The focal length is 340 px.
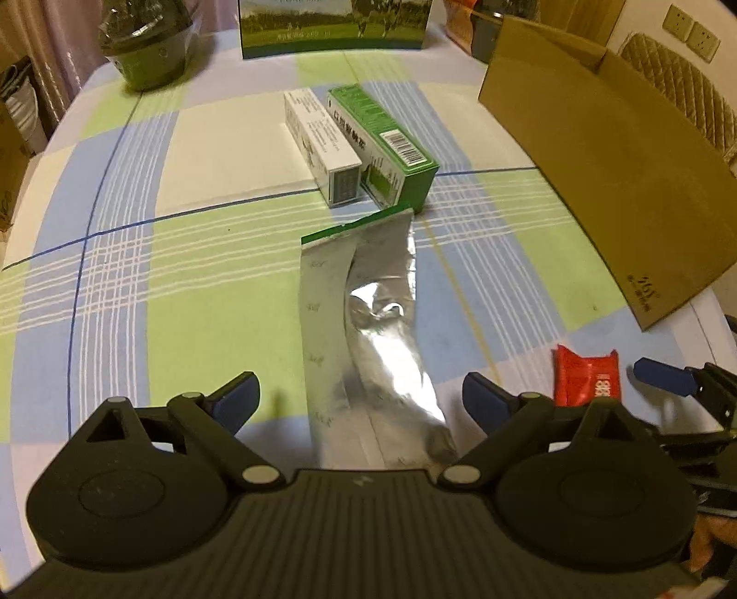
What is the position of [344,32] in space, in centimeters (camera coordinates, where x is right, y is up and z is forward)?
(-3.1, 36.8, 38.1)

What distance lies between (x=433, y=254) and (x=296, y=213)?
0.108 metres

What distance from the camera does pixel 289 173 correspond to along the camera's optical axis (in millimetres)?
277

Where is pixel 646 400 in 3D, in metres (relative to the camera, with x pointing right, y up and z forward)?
(0.236, -0.086, 0.215)

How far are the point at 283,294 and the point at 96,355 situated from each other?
0.144 meters

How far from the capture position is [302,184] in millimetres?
273

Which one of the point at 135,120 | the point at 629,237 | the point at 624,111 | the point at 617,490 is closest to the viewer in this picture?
the point at 617,490

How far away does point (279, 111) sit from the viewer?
0.320m

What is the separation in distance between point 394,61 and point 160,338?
0.445m

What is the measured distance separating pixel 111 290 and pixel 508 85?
1.417 ft

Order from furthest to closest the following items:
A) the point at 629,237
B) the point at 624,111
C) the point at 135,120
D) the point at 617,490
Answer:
the point at 135,120 → the point at 629,237 → the point at 624,111 → the point at 617,490

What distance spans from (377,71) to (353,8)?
106 mm

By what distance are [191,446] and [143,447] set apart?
0.56 inches

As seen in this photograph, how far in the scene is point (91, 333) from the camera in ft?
0.628

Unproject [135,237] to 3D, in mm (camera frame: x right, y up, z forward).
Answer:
(-185, 49, 232)

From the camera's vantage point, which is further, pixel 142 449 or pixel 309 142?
pixel 309 142

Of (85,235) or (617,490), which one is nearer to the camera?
(617,490)

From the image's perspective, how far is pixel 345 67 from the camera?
0.382 m

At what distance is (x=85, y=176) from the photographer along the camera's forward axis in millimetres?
256

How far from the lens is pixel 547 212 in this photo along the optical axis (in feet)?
0.972

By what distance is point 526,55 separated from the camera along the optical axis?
269 mm

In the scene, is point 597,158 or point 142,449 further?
point 597,158

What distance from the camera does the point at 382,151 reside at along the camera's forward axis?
22.7 cm
